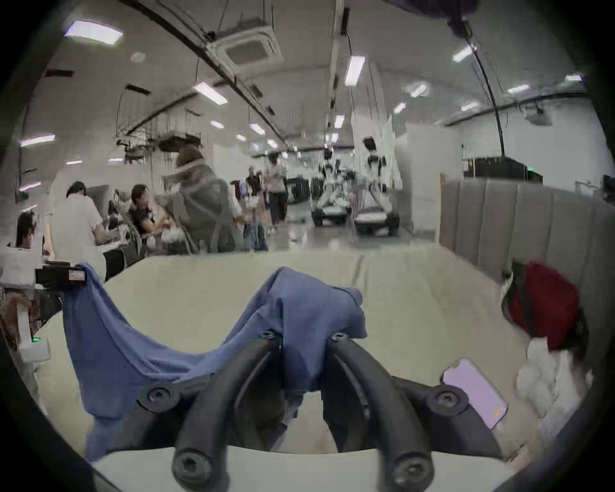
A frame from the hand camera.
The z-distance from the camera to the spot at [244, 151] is 671.7 cm.
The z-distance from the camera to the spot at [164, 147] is 463.7 cm.
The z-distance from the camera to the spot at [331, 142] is 660.3 cm.
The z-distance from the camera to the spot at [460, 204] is 61.8 cm.
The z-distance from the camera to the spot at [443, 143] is 203.1 cm.
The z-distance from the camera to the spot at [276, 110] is 609.3 cm.
